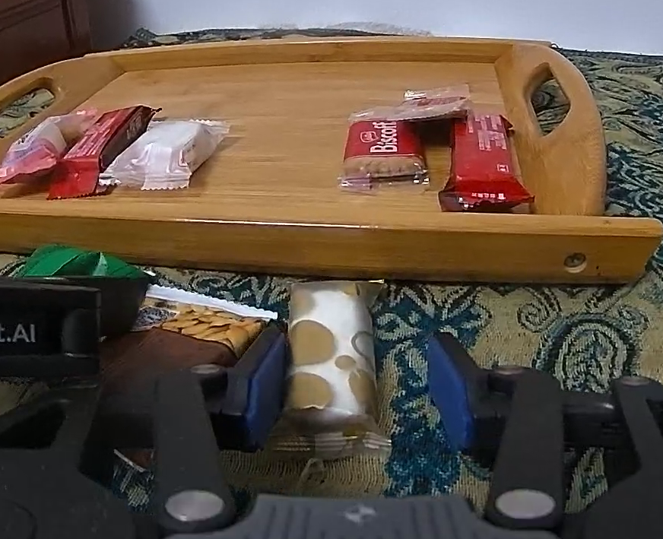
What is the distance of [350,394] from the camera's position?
138 mm

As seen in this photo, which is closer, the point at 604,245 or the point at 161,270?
the point at 604,245

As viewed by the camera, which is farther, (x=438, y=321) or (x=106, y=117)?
(x=106, y=117)

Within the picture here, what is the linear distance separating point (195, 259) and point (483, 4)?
493 millimetres

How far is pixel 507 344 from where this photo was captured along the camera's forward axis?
17.7 centimetres

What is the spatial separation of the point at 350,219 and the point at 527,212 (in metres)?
0.076

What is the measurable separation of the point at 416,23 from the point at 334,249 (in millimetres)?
480

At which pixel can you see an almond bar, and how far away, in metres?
(208,324), 0.163 metres

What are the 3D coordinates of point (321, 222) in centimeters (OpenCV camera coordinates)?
(-0.4, -1.6, 19.3)

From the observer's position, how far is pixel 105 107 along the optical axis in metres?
0.368

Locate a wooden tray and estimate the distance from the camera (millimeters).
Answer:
(233, 230), 200 millimeters

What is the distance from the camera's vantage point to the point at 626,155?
0.271 metres

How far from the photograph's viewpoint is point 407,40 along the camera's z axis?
0.388m

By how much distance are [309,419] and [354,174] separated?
133mm

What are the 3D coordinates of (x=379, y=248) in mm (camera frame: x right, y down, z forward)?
(16, -7, 194)

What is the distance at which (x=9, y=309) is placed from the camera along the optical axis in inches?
4.60

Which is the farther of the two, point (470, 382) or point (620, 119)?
point (620, 119)

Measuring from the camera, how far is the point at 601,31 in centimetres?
53.0

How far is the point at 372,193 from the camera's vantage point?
0.241 metres
